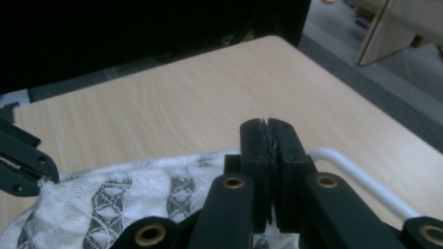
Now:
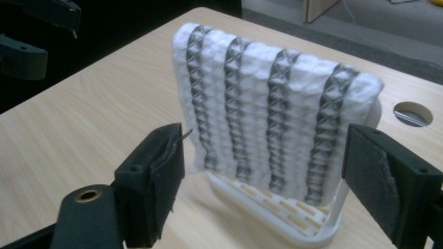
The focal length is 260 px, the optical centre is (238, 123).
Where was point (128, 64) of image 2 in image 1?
[190, 80]
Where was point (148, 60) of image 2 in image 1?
[213, 83]
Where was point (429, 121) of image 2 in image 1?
out of view
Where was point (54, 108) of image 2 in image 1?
[104, 108]
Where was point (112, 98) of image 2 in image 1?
[167, 118]
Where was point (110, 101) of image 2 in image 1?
[164, 120]
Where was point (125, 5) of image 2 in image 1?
out of view
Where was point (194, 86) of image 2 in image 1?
hidden
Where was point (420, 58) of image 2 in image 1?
out of view
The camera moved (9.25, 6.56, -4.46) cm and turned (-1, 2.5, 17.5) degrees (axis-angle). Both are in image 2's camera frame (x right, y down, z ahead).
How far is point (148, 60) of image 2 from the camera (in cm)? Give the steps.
Match in image 1: (213, 83)
Lens distortion: small
Corrected for the turn = (213, 83) rotated by (1, -2.5, -17.5) degrees = (190, 89)
Parallax in x = 190 − 148 = 42 px
Pixels from centre = 190 − 238 = -48 px
Depth = (focal length × move right − pixels from centre × move ahead) / parallax = (260 × 9.25 − (-48) × (-4.46)) / 42 = (2405 − 214.08) / 42 = 2190.92 / 42 = 52.2 cm
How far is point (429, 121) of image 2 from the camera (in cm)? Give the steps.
Match in image 1: out of view, so can't triangulate
Depth ≈ 35.6 cm
